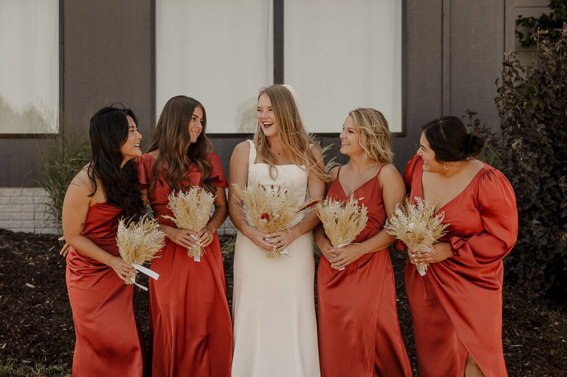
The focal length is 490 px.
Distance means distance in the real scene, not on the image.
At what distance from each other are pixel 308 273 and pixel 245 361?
0.77 metres

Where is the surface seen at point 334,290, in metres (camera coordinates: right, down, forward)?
(0.35, 0.71, 3.41)

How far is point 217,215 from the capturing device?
3617mm

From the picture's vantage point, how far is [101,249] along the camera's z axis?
315 cm

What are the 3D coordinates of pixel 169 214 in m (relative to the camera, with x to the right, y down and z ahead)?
(-0.80, 0.18, 3.45)

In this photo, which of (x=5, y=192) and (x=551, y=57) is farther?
(x=5, y=192)

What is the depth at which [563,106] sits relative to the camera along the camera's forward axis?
14.6 feet

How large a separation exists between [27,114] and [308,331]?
612 centimetres

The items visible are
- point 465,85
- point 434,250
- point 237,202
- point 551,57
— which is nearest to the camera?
point 434,250

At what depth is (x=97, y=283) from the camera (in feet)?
10.4

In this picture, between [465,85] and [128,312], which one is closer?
[128,312]

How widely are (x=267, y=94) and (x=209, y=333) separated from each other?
1769 mm

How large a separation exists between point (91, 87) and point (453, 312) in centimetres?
609

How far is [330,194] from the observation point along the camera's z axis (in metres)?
3.56

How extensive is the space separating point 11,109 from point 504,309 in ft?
24.0

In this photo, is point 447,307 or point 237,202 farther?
point 237,202

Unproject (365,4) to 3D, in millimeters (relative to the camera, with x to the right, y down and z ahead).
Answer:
(1226, -2753, 7348)

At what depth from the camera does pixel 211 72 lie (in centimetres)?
748

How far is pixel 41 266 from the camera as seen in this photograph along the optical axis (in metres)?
6.04

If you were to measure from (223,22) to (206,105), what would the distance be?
1266mm

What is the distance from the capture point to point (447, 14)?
23.2 ft

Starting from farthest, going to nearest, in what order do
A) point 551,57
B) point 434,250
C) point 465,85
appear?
point 465,85 → point 551,57 → point 434,250

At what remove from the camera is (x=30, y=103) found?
7.53m
